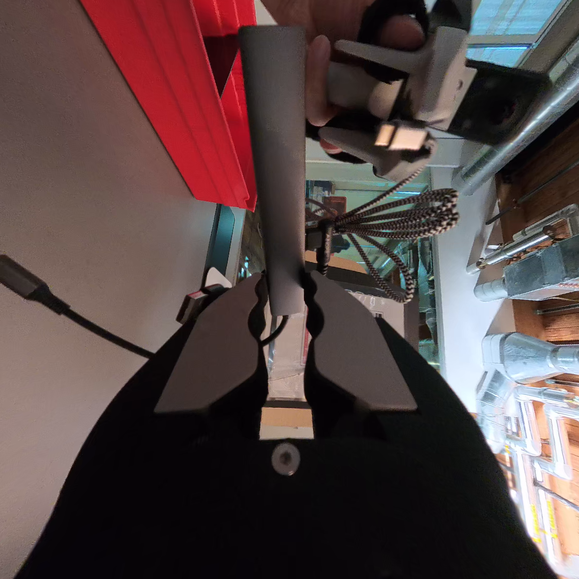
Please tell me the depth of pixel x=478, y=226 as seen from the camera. 293.4cm.
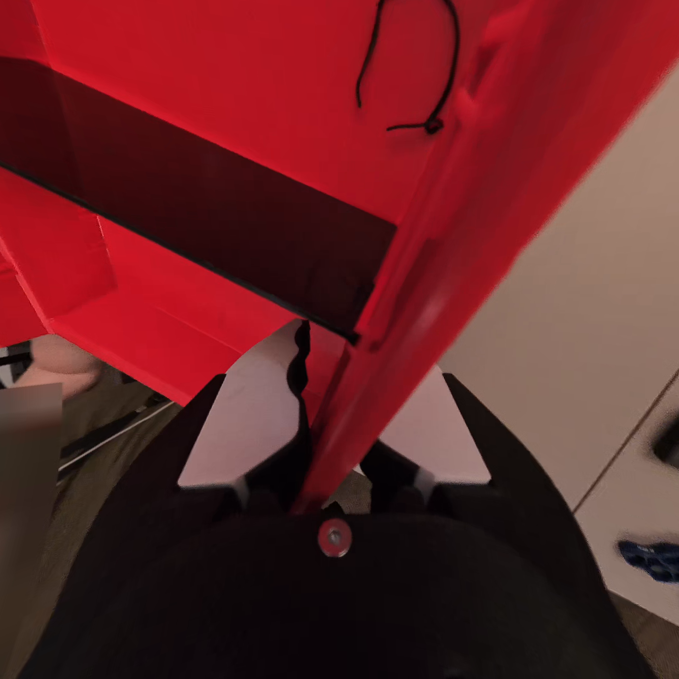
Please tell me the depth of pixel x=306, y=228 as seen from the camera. 10.5cm.
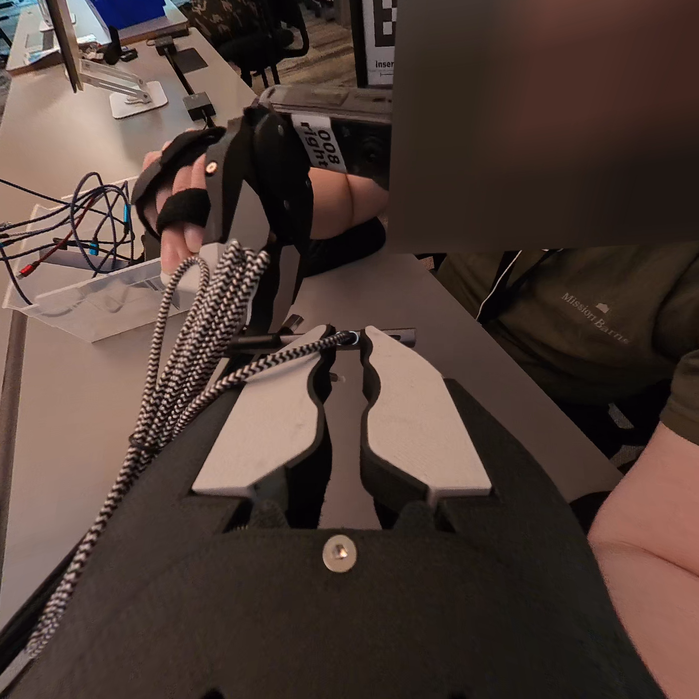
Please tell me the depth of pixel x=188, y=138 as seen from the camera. 17.4cm.
